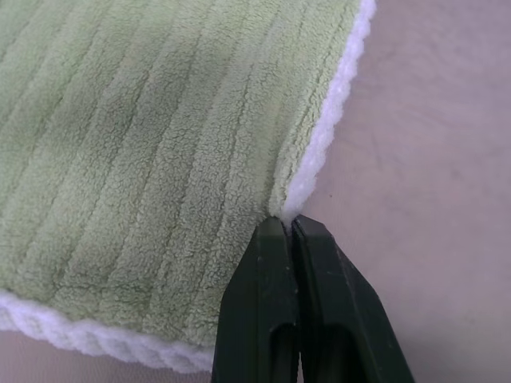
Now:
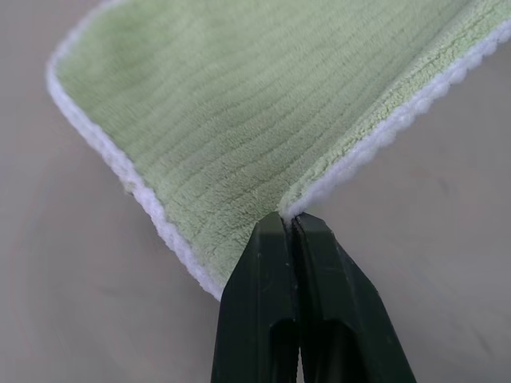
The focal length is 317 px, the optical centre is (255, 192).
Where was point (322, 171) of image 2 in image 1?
moved
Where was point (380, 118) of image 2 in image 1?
moved
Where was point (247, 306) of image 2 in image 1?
on the gripper
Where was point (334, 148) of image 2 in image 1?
moved
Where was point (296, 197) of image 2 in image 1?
moved
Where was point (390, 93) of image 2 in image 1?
moved
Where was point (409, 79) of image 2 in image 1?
moved
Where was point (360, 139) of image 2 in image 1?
moved
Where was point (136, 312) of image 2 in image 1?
out of view
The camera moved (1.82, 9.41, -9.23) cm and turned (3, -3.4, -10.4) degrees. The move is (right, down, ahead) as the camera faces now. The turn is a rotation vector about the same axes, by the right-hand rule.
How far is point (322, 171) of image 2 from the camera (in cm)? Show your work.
Match in image 1: it moved, so can't triangulate
Estimated depth ≈ 8.9 cm
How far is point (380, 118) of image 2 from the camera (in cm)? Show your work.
Match in image 1: it moved, so can't triangulate
Estimated depth ≈ 8.9 cm
